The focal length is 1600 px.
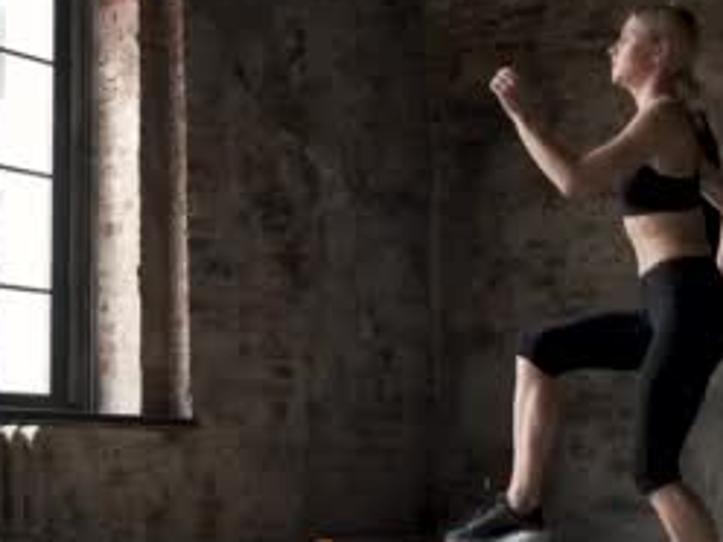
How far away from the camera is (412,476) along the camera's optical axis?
30.1 feet

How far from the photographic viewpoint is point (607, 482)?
8810 mm

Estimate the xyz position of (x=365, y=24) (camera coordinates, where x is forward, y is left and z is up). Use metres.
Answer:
(9.22, -0.02, 1.41)

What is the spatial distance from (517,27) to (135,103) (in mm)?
2749

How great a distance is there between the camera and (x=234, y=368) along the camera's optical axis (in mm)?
7890

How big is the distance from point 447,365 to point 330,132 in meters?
1.58

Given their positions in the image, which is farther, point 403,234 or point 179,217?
point 403,234

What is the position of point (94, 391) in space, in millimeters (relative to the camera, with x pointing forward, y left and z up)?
(7470, 1260, -571)

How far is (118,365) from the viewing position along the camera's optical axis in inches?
292

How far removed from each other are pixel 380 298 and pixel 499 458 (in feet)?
3.81

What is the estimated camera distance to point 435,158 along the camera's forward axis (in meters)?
9.55

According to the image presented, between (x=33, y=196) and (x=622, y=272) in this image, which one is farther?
(x=622, y=272)

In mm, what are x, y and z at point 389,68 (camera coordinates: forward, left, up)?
(9354, -158, 1179)

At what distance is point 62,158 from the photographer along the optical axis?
748 cm

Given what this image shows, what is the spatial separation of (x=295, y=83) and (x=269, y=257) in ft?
3.34

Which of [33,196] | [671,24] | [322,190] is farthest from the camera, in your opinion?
[322,190]

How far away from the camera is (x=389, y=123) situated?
930cm

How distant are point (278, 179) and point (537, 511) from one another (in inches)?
172

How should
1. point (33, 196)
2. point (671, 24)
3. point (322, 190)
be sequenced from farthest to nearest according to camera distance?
point (322, 190)
point (33, 196)
point (671, 24)

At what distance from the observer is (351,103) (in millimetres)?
9015

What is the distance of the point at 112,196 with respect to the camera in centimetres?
752

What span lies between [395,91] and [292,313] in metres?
1.72

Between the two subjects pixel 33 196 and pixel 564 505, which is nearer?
pixel 33 196
